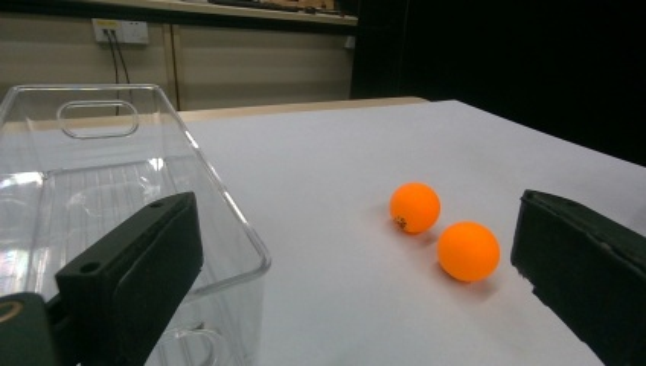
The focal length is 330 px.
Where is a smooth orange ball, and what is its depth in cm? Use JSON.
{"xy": [466, 243], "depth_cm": 21.2}
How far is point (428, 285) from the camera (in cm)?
22.3
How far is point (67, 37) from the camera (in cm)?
117.3
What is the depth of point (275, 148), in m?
0.382
